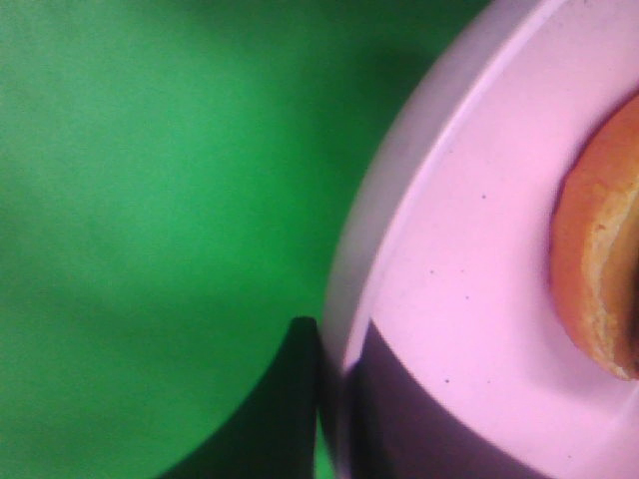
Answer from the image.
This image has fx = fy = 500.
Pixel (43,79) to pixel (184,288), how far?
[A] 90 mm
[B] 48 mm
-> [A] 90 mm
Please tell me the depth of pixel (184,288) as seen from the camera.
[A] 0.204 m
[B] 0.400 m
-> [A] 0.204 m
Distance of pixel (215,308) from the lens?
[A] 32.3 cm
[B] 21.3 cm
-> [B] 21.3 cm
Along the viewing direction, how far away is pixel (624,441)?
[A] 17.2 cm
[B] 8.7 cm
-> [A] 17.2 cm
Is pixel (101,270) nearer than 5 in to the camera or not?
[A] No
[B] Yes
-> [A] No
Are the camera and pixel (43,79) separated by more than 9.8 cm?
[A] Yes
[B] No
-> [A] Yes
